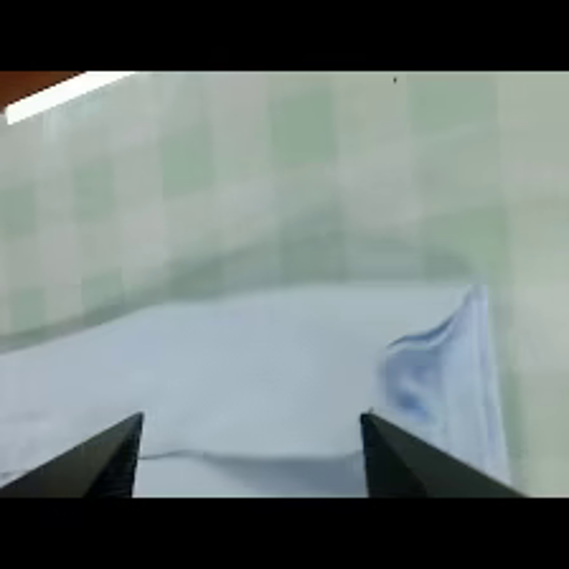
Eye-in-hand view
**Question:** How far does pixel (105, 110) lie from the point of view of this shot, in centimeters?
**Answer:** Looks like 40.8 centimeters.

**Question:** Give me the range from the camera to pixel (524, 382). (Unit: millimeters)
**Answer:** It's roughly 273 millimeters from the lens.

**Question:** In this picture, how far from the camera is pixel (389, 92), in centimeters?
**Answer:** Looks like 30.5 centimeters.

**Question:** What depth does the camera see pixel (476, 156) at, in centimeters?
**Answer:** It's about 28.3 centimeters away.

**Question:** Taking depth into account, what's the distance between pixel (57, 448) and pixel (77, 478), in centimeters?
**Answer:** It comes to 31.7 centimeters.

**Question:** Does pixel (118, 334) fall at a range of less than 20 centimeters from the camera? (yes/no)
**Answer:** No.

